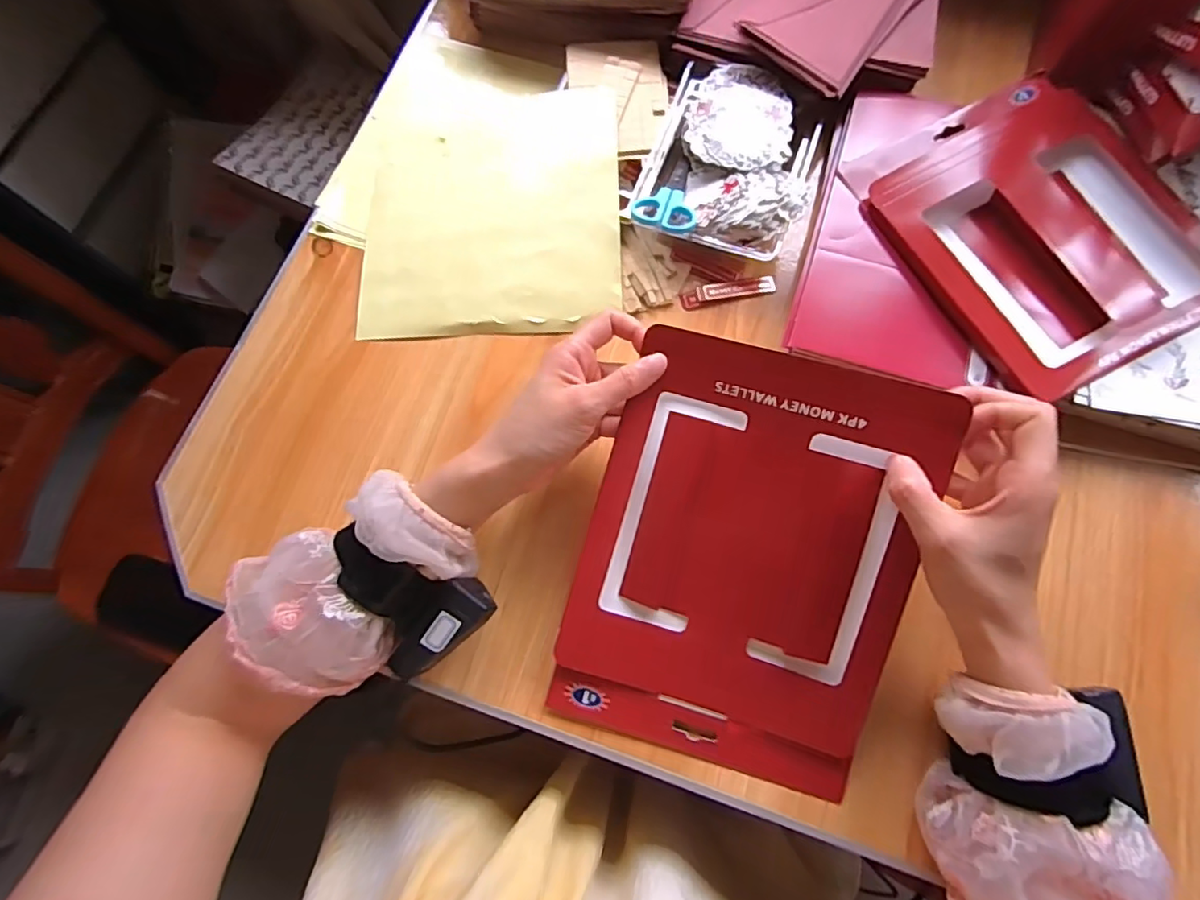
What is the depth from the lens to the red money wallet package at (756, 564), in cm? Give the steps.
Edges: (814, 358), (690, 755)
Actual span parallel to the image plane ≈ 25.7 cm
Span in the image = sqrt((814 - 690)^2 + (755 - 358)^2) = 416 px
Focal length ≈ 570 px
Depth = focal length * actual span / span in the image = 570 * 25.7 / 416 = 35.2 cm
